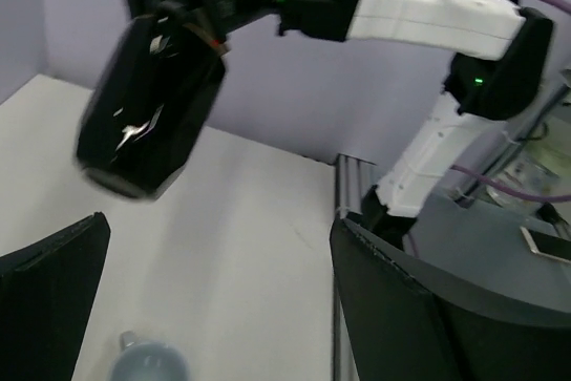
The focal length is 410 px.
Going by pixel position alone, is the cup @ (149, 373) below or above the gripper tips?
Below

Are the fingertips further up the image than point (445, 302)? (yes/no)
Yes

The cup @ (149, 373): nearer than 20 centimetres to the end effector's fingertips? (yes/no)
No

